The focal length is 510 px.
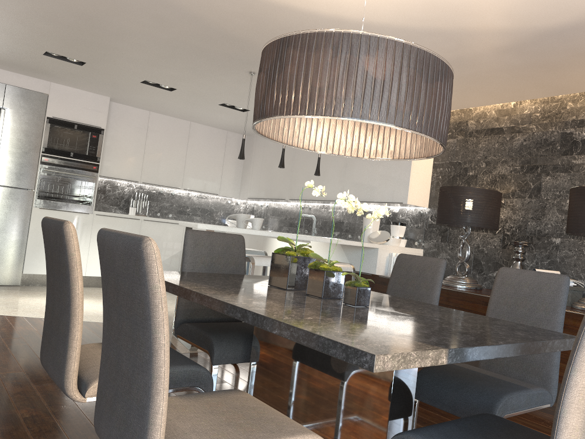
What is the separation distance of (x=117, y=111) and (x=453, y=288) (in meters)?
5.20

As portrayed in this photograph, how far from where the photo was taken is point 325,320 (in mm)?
1543

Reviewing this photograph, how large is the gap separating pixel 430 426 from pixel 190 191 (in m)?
7.08

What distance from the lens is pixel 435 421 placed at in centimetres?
298

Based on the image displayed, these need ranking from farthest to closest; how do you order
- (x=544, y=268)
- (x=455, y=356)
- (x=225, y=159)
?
(x=225, y=159) > (x=544, y=268) > (x=455, y=356)

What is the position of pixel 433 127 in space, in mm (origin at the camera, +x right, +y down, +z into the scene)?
(516, -338, 1837)

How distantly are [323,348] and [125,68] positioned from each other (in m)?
4.98

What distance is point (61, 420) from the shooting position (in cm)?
258

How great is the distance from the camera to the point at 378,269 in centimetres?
524

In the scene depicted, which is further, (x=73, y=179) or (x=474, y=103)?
(x=73, y=179)

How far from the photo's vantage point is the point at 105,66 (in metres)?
5.58

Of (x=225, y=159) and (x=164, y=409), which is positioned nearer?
(x=164, y=409)

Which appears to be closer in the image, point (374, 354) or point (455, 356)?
point (374, 354)

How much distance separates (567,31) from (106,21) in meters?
3.42

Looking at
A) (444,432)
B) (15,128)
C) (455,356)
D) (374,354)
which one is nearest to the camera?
(374,354)

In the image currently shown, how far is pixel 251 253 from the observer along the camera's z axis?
508 centimetres

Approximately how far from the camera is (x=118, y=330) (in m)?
1.29

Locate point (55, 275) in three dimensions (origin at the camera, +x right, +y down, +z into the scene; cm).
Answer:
(-79, 19, 183)

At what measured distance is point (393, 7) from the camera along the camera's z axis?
3.19 meters

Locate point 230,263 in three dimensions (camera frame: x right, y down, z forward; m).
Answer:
(-0.35, 0.25, 3.00)

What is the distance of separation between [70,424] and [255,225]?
7.69 feet

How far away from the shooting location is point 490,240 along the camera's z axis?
16.2 ft

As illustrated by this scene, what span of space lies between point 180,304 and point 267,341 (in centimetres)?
72
